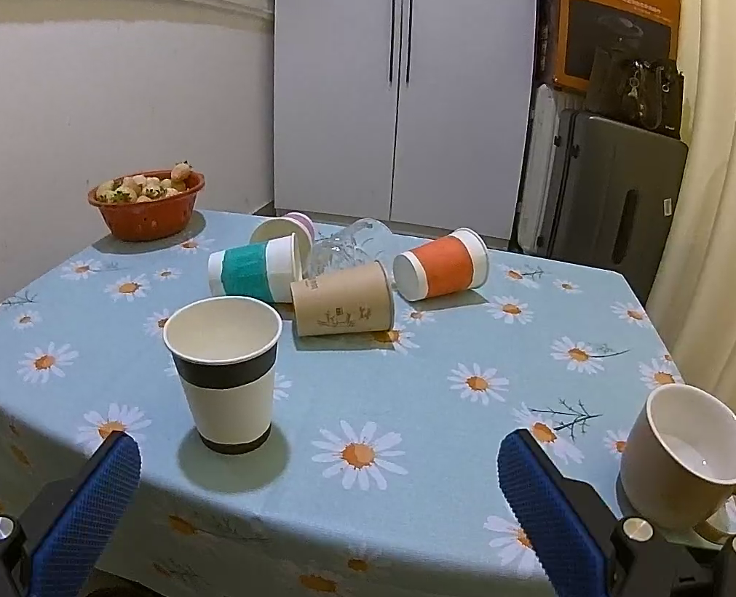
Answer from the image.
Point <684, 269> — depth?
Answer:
40.2 inches
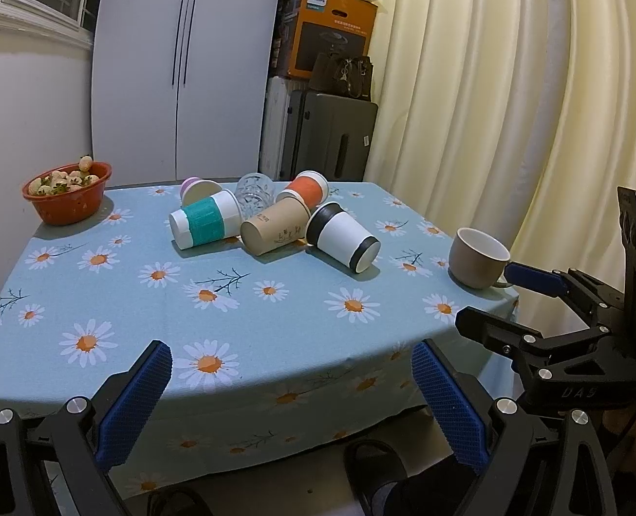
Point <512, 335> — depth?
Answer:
5.2 inches
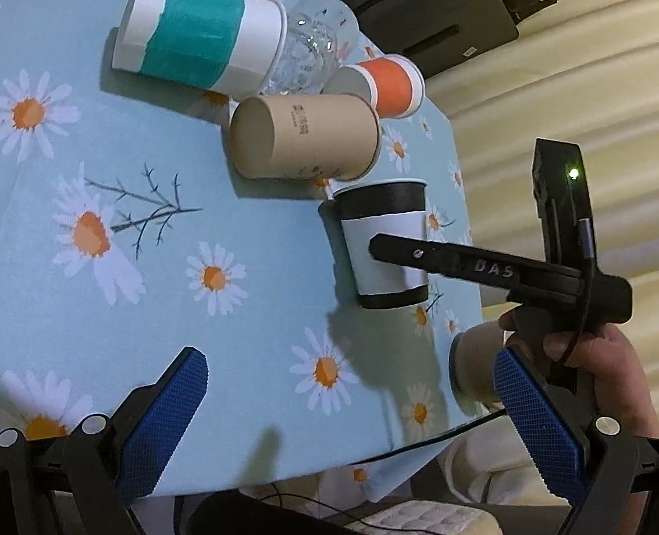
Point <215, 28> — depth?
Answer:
6.1 inches
